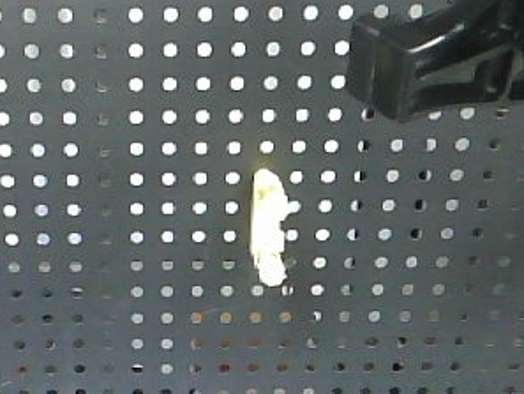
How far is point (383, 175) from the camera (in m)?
0.428
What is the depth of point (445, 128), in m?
0.420
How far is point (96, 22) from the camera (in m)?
0.392
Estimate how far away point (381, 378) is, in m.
0.478
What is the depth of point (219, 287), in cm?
45.5
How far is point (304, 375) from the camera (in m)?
0.475
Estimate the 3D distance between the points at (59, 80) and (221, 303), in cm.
14.3
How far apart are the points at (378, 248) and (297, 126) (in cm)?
8.0
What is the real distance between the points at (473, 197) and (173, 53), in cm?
16.8
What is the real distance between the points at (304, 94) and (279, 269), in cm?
8.3
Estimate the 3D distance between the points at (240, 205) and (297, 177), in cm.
3.1
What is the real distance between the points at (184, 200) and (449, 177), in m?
0.132
